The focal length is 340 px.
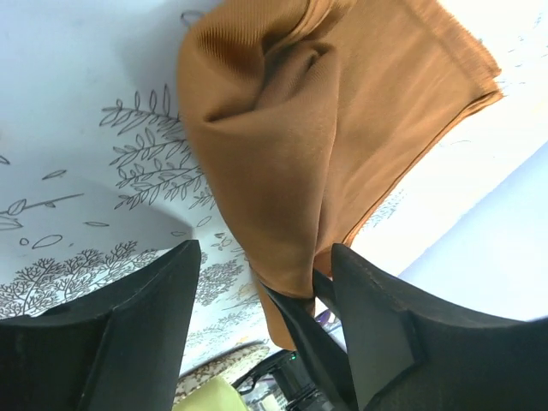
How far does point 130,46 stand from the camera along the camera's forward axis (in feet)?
0.26

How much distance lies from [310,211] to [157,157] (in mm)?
62

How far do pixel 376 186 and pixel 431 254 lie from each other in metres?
0.54

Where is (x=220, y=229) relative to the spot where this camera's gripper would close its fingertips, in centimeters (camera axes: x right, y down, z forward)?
(-2.1, -0.8, 1.1)

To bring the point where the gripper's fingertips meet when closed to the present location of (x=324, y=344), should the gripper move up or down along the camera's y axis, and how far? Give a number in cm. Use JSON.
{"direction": "down", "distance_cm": 4.7}

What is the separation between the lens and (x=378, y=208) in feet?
0.91

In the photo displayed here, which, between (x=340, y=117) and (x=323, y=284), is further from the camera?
(x=323, y=284)

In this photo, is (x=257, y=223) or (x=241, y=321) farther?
(x=241, y=321)

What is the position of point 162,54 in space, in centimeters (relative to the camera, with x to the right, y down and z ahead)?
(-2.6, -3.9, 8.3)

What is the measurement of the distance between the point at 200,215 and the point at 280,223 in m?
0.04

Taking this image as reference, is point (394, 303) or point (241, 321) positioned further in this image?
point (241, 321)

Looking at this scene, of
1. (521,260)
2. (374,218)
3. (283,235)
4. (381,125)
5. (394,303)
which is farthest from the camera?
(521,260)

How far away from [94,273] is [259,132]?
0.286ft

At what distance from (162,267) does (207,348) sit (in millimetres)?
218

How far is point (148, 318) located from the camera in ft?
0.29

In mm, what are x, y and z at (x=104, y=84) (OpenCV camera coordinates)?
(-40, -30, 81)

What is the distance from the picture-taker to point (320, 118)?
0.344 ft

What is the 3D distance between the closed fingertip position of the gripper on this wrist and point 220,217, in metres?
0.03

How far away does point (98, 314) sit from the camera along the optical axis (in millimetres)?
69

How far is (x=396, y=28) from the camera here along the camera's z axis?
124mm

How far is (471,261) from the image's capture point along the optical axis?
63.4 cm

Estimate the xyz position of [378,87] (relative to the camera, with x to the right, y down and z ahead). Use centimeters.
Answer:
(4.8, -5.2, 14.4)

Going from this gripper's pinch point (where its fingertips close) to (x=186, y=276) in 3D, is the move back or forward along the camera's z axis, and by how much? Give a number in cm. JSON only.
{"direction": "back", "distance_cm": 2.0}

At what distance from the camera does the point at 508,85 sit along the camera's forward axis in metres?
0.24

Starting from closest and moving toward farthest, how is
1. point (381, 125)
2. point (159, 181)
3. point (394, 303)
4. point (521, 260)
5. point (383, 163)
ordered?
point (394, 303) → point (159, 181) → point (381, 125) → point (383, 163) → point (521, 260)

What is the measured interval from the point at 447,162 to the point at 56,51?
0.991 feet

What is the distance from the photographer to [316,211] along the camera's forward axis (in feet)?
0.46
